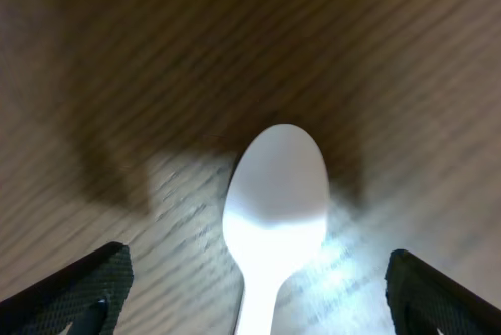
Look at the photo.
1. my fingertips and the white plastic spoon seen at 275,209: how far apart (metres)?
About 0.020 metres.
